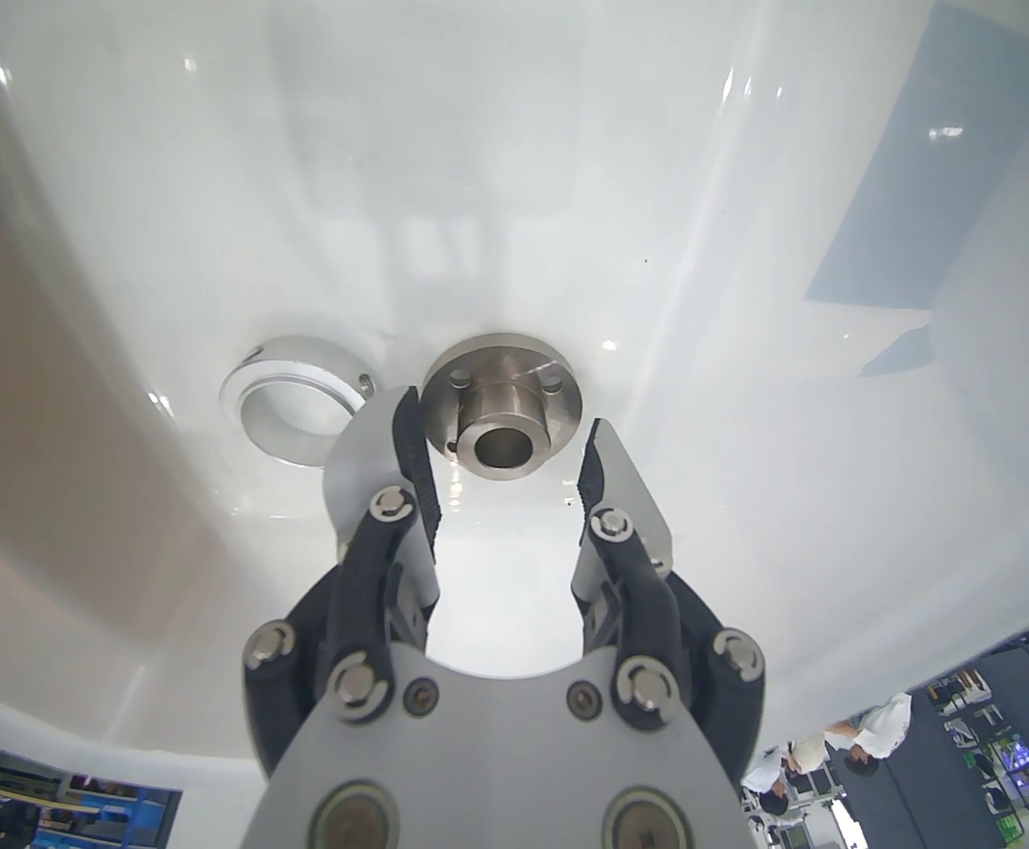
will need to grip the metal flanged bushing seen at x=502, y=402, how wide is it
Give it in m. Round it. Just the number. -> 0.05
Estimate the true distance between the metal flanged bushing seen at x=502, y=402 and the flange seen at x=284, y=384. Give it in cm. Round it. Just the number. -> 7
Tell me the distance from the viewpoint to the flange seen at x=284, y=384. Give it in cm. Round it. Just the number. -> 13
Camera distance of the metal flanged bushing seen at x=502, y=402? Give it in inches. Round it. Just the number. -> 5
